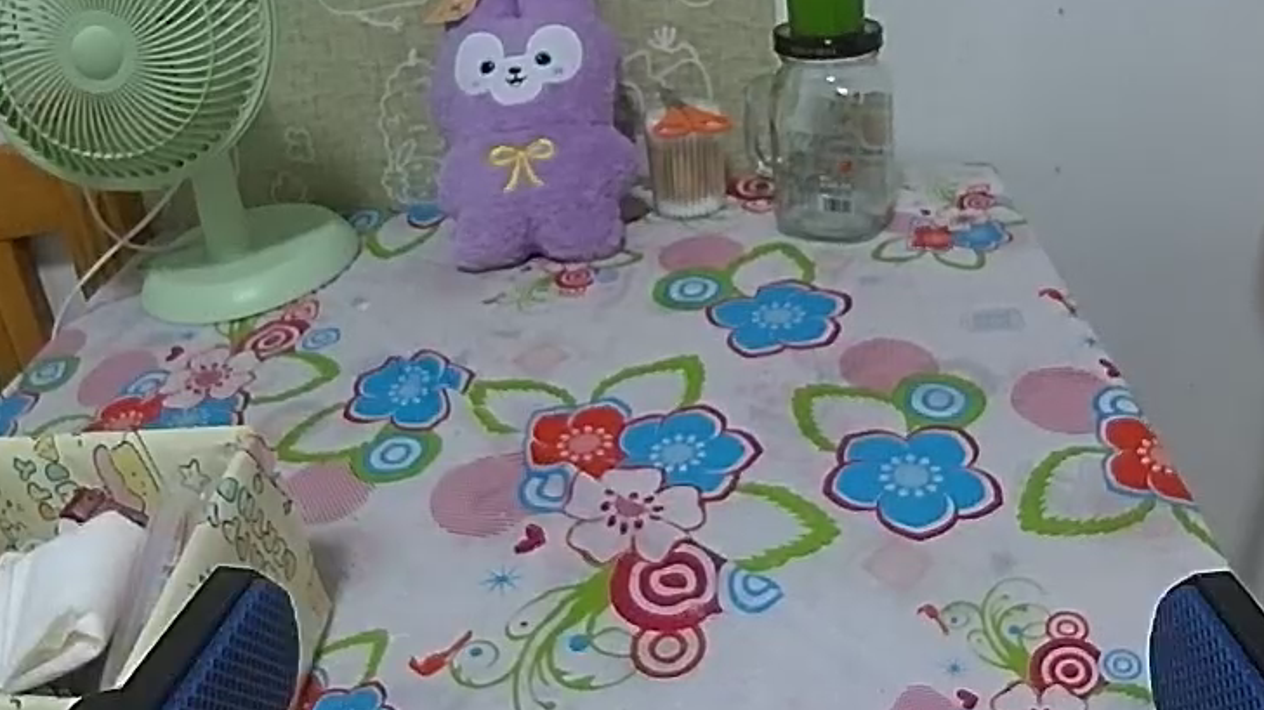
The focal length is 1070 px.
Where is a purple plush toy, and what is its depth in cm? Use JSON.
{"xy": [540, 167], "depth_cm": 70.5}
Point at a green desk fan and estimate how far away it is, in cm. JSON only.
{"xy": [117, 11], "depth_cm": 55.5}
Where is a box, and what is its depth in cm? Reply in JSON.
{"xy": [0, 497], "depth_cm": 38.6}
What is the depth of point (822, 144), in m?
0.699
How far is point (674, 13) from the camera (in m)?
0.802
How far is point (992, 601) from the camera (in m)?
0.407
